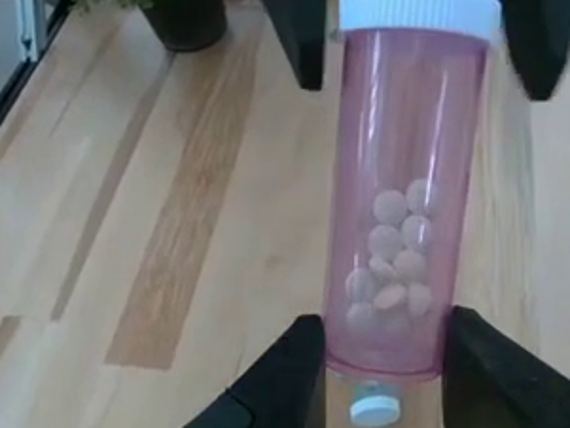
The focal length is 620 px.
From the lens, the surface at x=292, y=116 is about 503 mm away.
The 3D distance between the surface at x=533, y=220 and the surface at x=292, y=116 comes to 207 mm.
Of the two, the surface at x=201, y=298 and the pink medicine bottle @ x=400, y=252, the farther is the surface at x=201, y=298.
